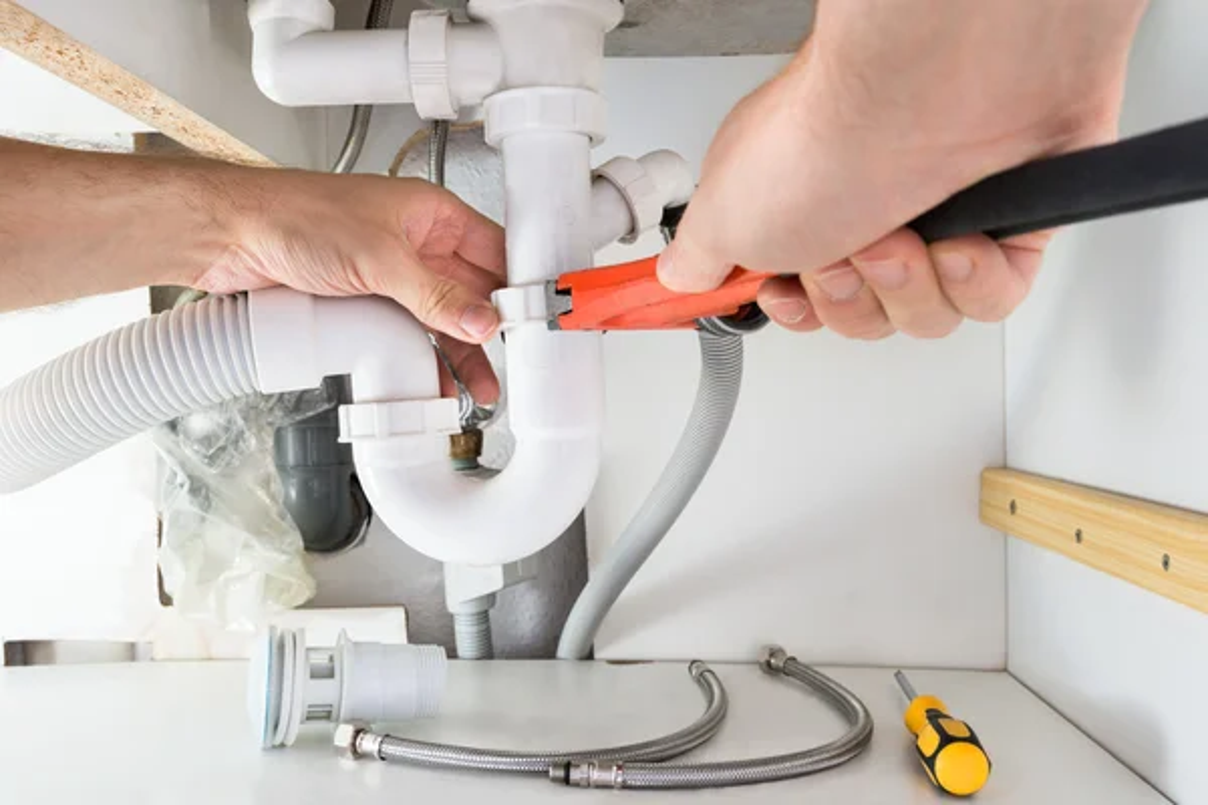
**Looking at the picture, what's the actual width of the braided metal hose located at x=546, y=757 (mm)? Tell me briefly.**
10 mm, roughly.

**To pick up the screwdriver located at x=945, y=743, how wide is it across (mm)? Answer in a sentence.**
I'd put it at 26 mm.

**which one closer to camera, the plastic bag located at x=232, y=512 or the orange-handled pliers located at x=645, y=298? Tell me briefly.**
The orange-handled pliers.

